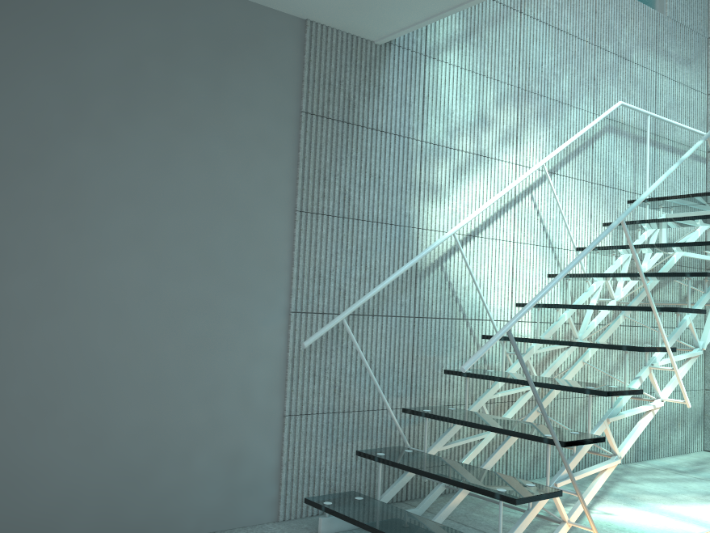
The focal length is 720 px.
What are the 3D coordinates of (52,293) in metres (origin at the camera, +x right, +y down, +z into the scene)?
(-0.97, 0.09, 2.33)

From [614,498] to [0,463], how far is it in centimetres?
262

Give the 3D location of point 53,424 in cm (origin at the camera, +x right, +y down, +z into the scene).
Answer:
(-96, 50, 232)

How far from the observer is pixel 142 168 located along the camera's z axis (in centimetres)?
251

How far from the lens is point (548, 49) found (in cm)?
385

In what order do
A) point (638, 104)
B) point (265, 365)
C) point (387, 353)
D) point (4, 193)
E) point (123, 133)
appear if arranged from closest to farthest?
point (4, 193)
point (123, 133)
point (265, 365)
point (387, 353)
point (638, 104)

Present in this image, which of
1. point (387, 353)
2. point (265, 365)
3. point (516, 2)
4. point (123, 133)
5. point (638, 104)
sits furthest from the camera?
point (638, 104)

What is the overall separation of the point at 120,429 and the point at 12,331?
484 mm

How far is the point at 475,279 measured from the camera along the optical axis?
3.33 meters

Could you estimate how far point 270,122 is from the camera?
111 inches

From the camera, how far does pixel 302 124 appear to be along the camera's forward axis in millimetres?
2887

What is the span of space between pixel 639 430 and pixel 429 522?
946mm

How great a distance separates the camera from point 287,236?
2854 mm

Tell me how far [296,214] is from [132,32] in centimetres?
89

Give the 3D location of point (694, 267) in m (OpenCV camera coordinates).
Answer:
(2.26, 0.01, 4.72)

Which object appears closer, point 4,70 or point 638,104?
point 4,70

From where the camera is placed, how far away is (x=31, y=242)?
7.51 feet

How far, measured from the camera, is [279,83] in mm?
2840

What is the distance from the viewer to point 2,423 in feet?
7.32

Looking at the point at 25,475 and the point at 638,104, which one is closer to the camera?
the point at 25,475

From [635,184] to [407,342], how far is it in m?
2.04

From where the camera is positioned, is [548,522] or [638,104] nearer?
[548,522]

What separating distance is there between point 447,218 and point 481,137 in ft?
1.56
